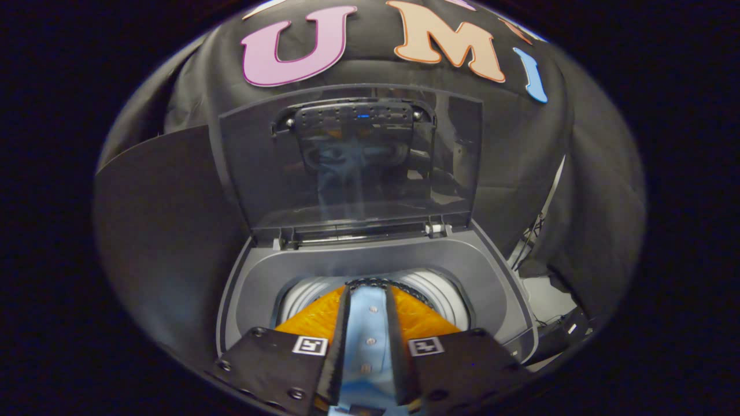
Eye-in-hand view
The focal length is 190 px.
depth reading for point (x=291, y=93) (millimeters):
157
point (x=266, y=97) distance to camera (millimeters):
295
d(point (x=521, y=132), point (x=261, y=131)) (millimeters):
652
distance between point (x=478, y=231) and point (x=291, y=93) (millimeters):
319
